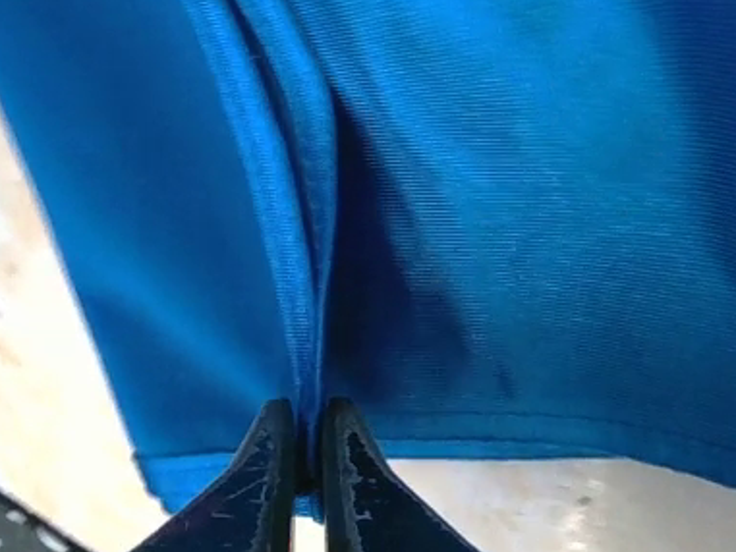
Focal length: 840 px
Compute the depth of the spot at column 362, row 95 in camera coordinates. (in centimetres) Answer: Depth: 13.6 cm.
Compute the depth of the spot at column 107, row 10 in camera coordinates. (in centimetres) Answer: Depth: 15.6 cm.
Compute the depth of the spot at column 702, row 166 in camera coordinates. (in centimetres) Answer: Depth: 11.2 cm.
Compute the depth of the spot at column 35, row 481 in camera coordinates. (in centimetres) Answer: Depth: 26.0 cm.
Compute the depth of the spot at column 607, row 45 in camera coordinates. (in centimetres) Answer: Depth: 11.3 cm.
